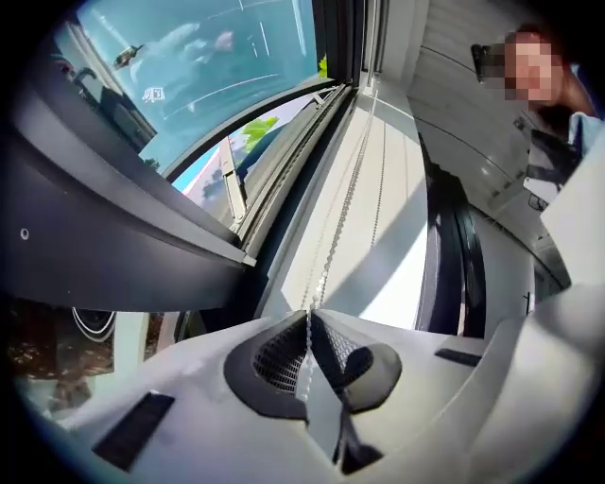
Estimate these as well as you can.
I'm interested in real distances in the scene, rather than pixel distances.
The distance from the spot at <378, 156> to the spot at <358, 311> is 14.2 inches.
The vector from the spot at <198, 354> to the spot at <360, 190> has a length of 12.8 inches.
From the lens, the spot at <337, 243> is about 9.7 inches away.
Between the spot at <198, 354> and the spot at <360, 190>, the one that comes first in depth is the spot at <198, 354>.
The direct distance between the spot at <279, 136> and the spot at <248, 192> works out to 8.0 inches.
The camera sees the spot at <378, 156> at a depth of 12.2 inches.
